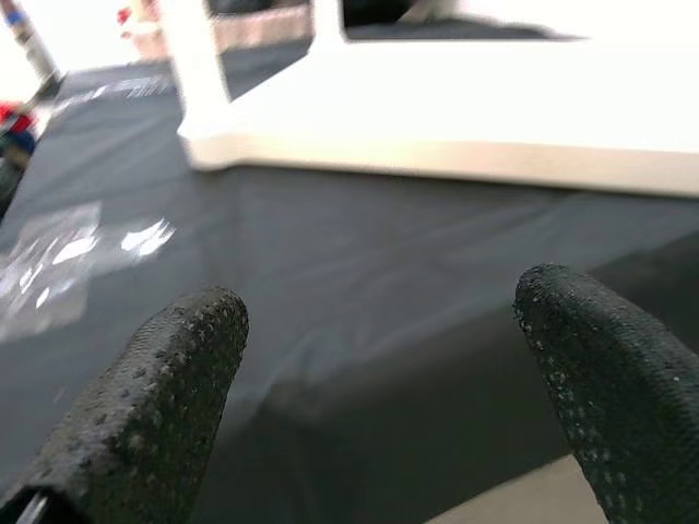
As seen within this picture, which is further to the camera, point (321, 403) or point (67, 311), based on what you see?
point (67, 311)

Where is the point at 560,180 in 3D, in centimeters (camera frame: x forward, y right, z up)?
(31.8, 14.8, 5.5)

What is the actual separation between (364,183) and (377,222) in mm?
60

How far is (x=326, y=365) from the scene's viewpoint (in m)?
0.217

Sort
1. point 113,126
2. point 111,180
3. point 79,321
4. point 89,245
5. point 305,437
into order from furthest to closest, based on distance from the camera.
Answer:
point 113,126
point 111,180
point 89,245
point 79,321
point 305,437

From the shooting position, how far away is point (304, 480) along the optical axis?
202 millimetres

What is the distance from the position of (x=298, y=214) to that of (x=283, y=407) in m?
0.162

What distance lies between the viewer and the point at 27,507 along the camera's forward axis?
51 millimetres

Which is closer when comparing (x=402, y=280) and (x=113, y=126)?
(x=402, y=280)

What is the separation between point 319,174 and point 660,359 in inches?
13.34

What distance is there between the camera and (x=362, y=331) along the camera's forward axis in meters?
0.231

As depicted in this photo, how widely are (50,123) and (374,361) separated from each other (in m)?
0.543

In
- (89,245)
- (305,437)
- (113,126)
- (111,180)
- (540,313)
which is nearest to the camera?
(540,313)

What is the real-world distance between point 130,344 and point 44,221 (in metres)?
0.350

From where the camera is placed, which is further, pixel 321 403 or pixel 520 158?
pixel 520 158

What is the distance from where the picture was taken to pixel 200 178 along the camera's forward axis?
1.294 feet

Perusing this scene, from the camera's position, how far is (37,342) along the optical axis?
0.241 metres

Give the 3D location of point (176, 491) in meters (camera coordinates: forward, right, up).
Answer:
(0.067, -0.027, -0.035)

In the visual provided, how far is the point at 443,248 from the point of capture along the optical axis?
283 mm

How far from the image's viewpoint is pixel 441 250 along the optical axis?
0.923 ft

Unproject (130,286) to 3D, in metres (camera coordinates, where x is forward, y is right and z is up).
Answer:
(0.275, -0.137, -0.018)

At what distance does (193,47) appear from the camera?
37.6 centimetres

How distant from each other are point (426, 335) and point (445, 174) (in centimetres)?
16.3
